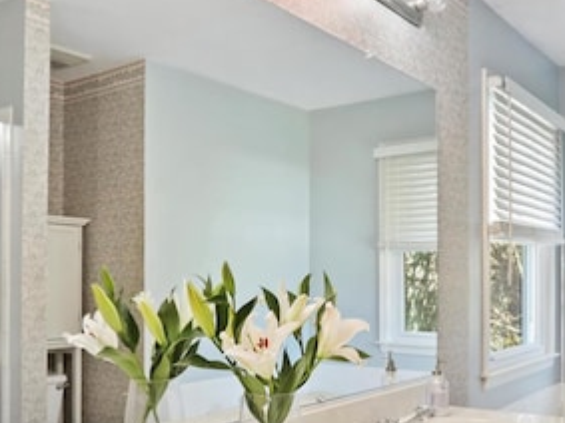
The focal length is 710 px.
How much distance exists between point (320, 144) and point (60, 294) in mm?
924

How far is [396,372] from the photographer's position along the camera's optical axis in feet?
7.48

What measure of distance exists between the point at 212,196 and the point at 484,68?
1.78 m

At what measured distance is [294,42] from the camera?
1.99 m

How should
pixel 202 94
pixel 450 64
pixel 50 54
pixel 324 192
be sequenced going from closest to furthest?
pixel 50 54 < pixel 202 94 < pixel 324 192 < pixel 450 64

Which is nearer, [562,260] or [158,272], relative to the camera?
[158,272]

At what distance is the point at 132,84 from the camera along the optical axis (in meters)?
1.49

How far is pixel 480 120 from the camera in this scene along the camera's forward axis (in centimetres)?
296

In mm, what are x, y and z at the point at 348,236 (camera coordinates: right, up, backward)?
(198, -78, -2103)

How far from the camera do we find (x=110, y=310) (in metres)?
1.38

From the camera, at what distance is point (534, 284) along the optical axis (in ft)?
11.4

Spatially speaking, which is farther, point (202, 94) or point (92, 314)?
point (202, 94)

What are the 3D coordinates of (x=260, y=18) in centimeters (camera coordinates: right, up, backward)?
(-5, 49, -187)

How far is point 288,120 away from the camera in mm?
1909

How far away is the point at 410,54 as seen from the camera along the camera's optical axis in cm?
251

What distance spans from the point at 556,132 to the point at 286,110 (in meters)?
2.31

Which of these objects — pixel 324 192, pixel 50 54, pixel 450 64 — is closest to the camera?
pixel 50 54

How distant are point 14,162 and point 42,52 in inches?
8.5

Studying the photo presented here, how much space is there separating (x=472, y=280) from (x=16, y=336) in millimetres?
2011

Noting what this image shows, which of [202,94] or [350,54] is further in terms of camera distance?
[350,54]

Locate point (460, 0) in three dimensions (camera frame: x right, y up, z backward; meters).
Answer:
(0.71, 0.83, -2.87)

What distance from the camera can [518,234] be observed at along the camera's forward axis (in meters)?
3.17

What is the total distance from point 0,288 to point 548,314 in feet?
10.1
